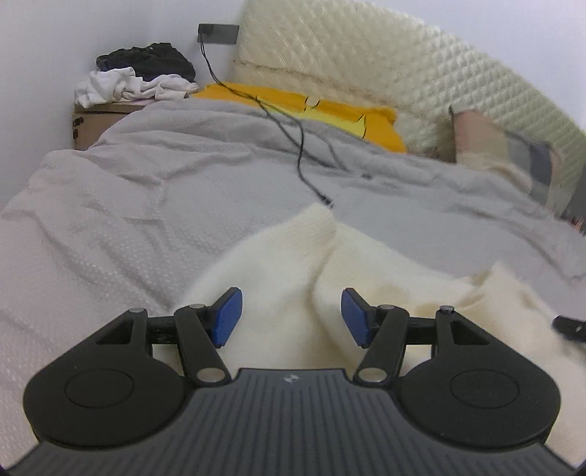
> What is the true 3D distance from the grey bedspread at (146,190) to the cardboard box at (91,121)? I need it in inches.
26.7in
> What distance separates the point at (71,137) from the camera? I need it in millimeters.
722mm
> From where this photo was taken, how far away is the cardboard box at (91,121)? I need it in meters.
0.686m
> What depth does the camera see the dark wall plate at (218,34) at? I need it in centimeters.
91.9cm
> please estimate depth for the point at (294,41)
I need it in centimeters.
84.0cm
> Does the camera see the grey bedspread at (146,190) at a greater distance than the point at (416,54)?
no
